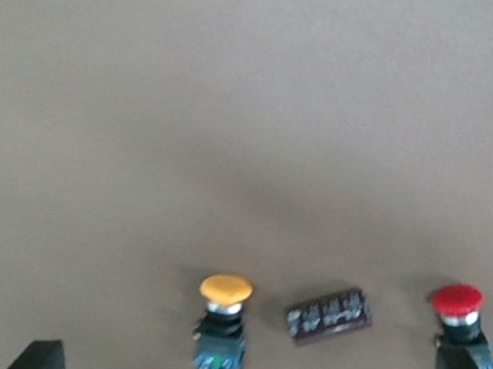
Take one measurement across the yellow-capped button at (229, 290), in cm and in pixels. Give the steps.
Actual size: about 4.0 cm
Endpoints: (199, 290), (252, 290)
Size in the image = 252 - 199 = 53 px
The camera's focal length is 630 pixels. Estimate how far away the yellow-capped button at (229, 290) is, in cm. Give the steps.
Distance = focal length * actual size / size in the image = 630 * 4.0 / 53 = 47.5 cm
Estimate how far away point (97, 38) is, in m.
0.49
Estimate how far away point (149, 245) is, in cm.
51.1
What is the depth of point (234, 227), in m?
0.51
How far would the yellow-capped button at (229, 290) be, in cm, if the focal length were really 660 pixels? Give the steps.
Distance = focal length * actual size / size in the image = 660 * 4.0 / 53 = 49.8 cm
